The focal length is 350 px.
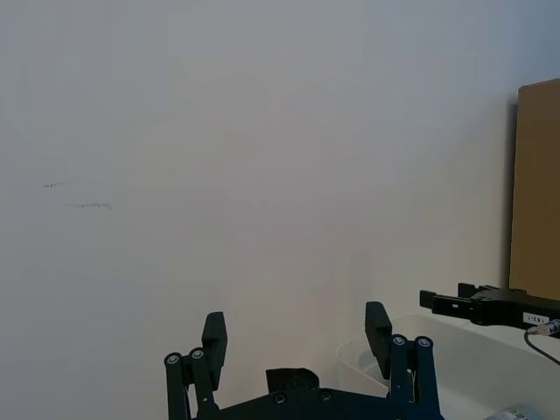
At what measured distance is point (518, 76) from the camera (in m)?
0.793

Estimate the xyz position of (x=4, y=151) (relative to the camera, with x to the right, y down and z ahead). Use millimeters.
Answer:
(-242, -46, 298)

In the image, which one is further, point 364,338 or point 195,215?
point 364,338

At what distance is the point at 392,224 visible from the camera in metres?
0.594

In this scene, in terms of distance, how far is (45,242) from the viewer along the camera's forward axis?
0.320 m

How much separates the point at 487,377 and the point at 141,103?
1.898ft

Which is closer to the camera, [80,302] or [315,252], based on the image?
[80,302]

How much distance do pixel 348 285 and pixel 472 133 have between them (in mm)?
426

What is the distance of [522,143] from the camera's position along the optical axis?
0.750 metres

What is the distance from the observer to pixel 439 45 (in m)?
0.619

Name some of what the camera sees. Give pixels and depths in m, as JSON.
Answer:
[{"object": "brown panel", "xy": [535, 183], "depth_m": 0.737}]

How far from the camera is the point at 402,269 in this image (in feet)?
2.037

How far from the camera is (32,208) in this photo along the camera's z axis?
31.2 cm

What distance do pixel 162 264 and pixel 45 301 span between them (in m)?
0.111

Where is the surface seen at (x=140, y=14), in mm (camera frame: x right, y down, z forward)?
(-144, -194, 348)

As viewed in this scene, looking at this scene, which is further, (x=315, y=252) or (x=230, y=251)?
(x=315, y=252)

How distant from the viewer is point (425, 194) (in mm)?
637

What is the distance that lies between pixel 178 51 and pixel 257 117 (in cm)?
11.7
